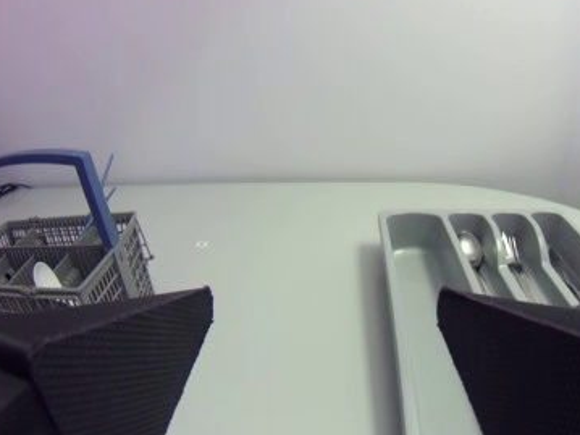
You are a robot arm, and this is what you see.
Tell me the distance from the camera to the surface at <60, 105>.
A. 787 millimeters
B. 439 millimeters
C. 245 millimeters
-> A
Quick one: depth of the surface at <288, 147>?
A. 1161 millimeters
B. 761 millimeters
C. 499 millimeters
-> B
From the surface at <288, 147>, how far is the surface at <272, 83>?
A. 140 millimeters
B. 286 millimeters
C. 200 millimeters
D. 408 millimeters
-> A
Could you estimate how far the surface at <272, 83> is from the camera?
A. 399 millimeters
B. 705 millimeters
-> B
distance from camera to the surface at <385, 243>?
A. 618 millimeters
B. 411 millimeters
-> B
